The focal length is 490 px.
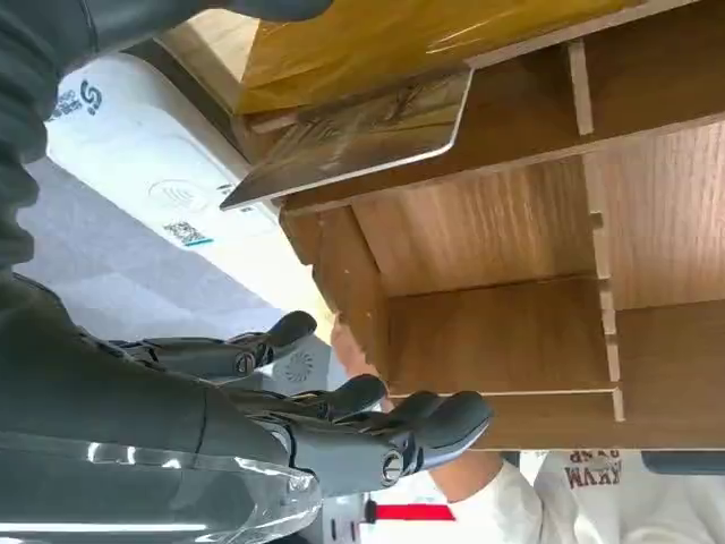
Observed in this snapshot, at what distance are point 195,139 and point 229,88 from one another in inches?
1.23

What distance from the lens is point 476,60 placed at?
0.13 m

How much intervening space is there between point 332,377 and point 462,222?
1313mm

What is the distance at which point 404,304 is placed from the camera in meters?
0.26

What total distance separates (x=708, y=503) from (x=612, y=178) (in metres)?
0.64

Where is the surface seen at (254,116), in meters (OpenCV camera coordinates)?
(-0.035, -0.051, 0.160)

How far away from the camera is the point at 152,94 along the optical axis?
0.21m

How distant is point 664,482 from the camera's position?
0.66 metres

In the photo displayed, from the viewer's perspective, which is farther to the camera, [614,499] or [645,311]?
[614,499]

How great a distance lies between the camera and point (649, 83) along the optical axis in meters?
0.14

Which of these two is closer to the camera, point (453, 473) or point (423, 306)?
point (423, 306)

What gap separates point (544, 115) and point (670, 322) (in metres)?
0.13

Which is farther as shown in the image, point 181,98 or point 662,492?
point 662,492

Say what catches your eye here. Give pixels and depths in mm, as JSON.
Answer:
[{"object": "card", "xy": [354, 146], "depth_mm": 113}]

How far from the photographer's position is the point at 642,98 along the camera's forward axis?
13.7 cm

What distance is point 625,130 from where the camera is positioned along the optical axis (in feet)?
0.44

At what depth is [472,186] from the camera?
0.677ft

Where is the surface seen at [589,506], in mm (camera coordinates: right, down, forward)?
(329, 339, 701)
